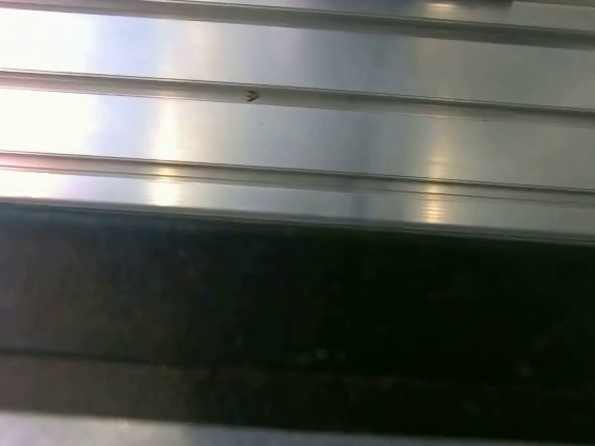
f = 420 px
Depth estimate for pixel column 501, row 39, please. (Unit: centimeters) 21.1 centimeters
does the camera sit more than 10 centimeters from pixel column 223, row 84 Yes
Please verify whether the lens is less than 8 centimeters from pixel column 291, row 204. No
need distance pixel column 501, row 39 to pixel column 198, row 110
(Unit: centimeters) 15.4 centimeters
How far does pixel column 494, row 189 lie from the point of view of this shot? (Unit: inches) 7.9 inches
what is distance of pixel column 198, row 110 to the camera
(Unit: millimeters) 200 millimeters
